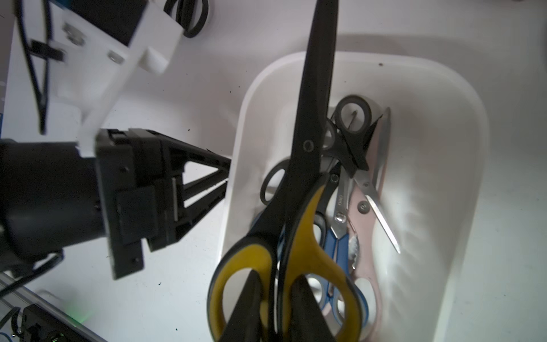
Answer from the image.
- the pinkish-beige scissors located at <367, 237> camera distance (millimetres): 187
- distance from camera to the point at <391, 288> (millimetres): 183
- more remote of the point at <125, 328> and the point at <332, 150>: point at <125, 328>
